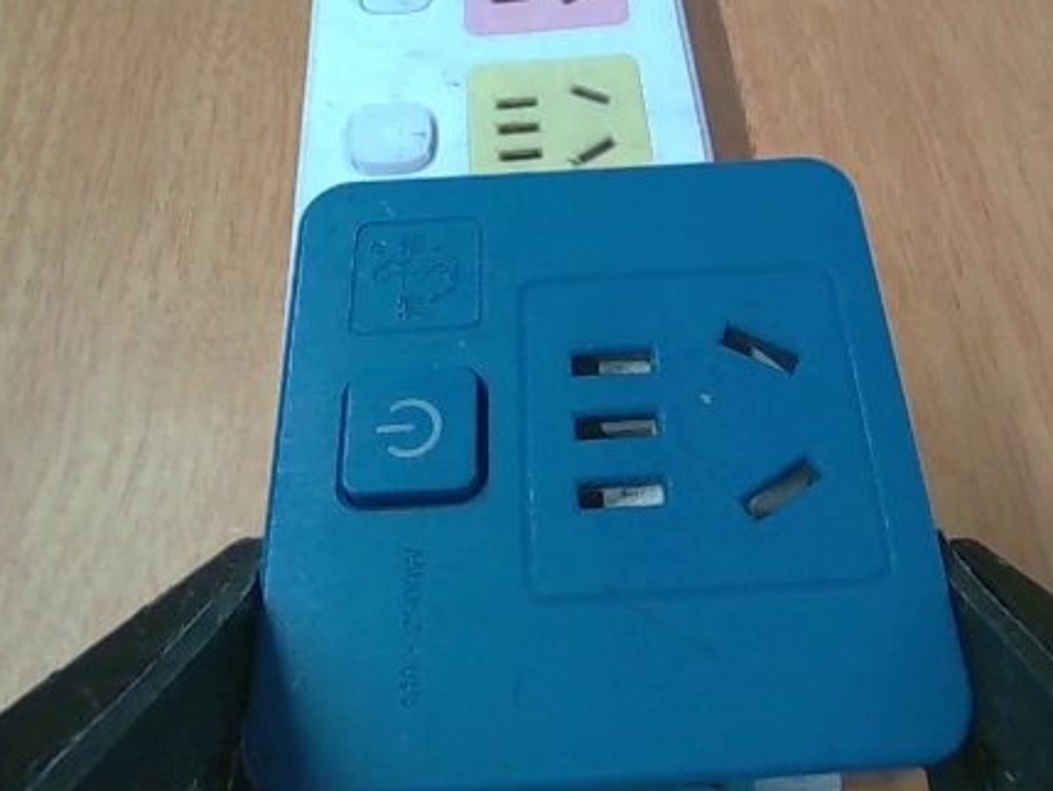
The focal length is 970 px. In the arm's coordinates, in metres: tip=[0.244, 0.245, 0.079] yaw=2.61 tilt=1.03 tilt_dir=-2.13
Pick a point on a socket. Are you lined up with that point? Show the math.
Socket: at (543, 114)
Spot straight below the gripper: (605, 595)
Error right in the picture ≈ -0.011 m
Error up in the picture ≈ 0.099 m
Picture right, in the arm's axes = (cos(yaw), sin(yaw)) = (cos(2.61), sin(2.61)) = (-0.862, 0.507)
Picture up, in the arm's axes = (-sin(yaw), cos(yaw)) = (-0.507, -0.862)
Move = error right * picture right + error up * picture up = -0.011 * (-0.862, 0.507) + 0.099 * (-0.507, -0.862) = (-0.041, -0.091) m
New position = tip + move = (0.244, 0.245) + (-0.041, -0.091) = (0.203, 0.154) m
Length of the move = sqrt((-0.041)^2 + (-0.091)^2) = 0.100 m
Lined up (within 0.02 m)? 0.100 >= 0.02, so no
